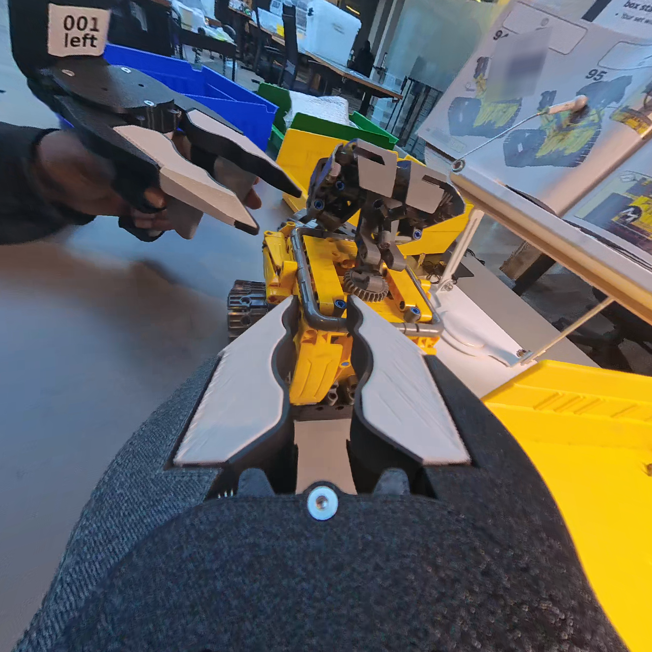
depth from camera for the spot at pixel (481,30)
From the viewpoint of this photo, the spot at pixel (481,30) is 3.686 m away.

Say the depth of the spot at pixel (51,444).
The distance between the lens and the spot at pixel (51,444) is 0.162 m.

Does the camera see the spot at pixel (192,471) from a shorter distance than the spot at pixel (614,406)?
Yes.

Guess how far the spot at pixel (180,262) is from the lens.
Along the camera's viewing axis, the spot at pixel (180,262) is 0.300 m out.

